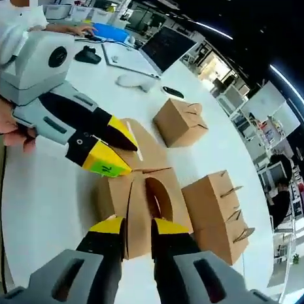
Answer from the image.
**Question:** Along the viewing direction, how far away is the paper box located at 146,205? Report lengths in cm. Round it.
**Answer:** roughly 14 centimeters

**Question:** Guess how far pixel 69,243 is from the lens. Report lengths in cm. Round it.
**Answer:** roughly 13 centimeters

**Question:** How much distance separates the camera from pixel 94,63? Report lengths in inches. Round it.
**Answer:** roughly 15 inches

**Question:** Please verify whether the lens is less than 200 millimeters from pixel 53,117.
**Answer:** yes

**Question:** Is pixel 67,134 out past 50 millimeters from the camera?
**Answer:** yes

